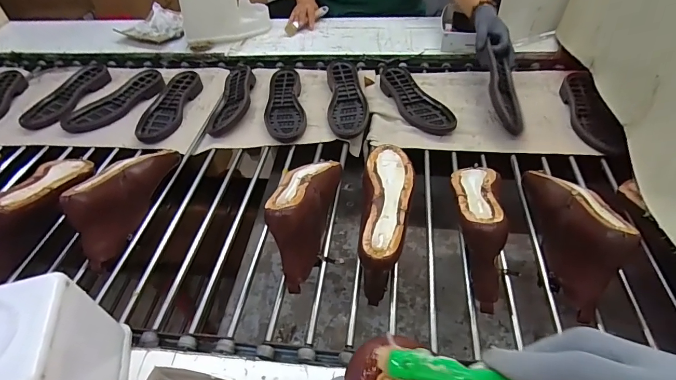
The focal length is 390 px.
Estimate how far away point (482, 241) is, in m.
0.578
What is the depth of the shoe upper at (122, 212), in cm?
71.9
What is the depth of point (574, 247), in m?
0.557
